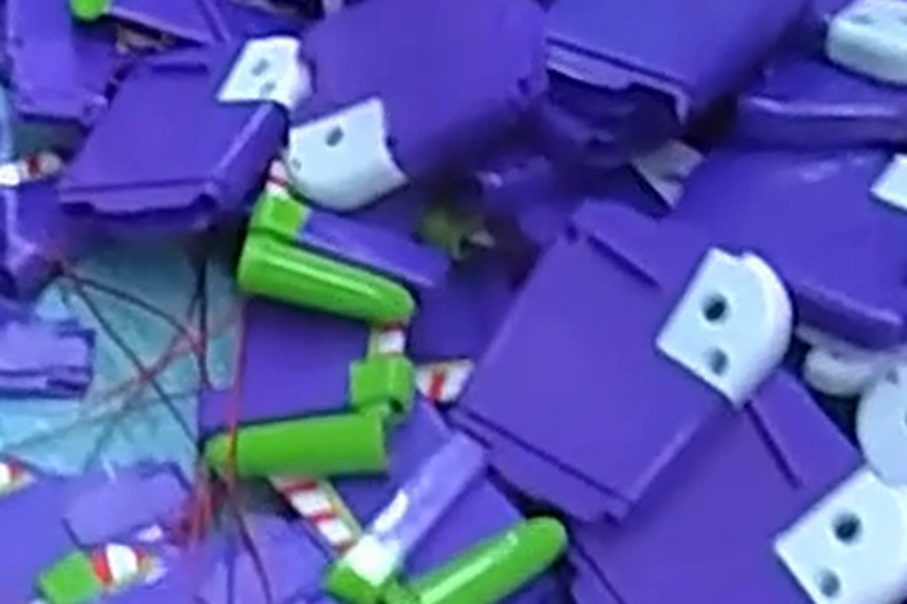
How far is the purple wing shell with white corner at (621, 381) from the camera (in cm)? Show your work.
Edge pixels: (714, 246), (519, 492)
Physical span ≈ 6.3 cm
Span in the image = √((714 - 519)² + (492 - 246)²) = 314 px
Focal length ≈ 1520 px
Distance from the camera = focal length × physical span / span in the image = 1520 × 6.3 / 314 = 30.5 cm
